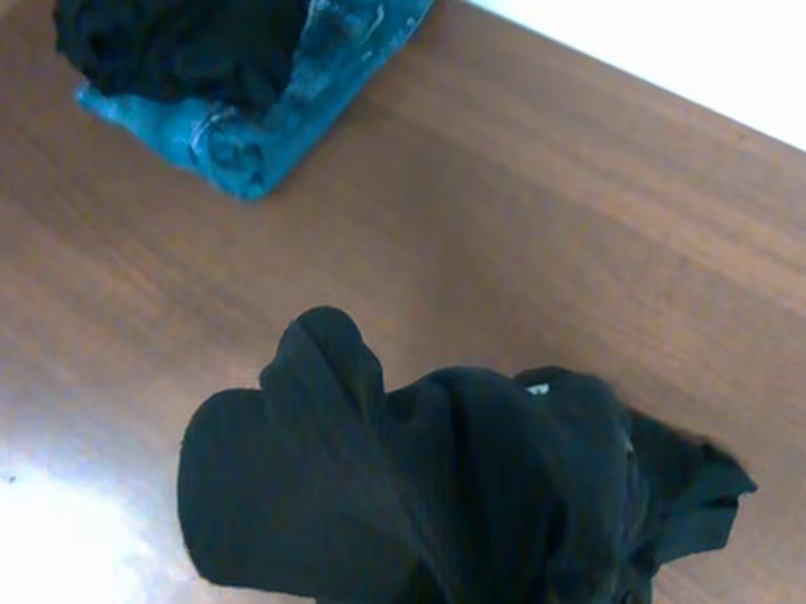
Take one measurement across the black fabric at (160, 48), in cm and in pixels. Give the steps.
True span ≈ 19.3 cm
Edge pixels: (57, 48), (293, 48)
Span in the image = 293 - 57 = 236 px
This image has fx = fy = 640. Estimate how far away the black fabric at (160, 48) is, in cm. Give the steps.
Distance = focal length · true span / span in the image = 640 · 19.3 / 236 = 52.3 cm
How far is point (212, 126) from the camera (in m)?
0.550
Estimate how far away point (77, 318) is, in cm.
57.4
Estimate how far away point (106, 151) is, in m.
0.634
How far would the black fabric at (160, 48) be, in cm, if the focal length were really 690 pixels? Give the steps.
Distance = focal length · true span / span in the image = 690 · 19.3 / 236 = 56.4 cm
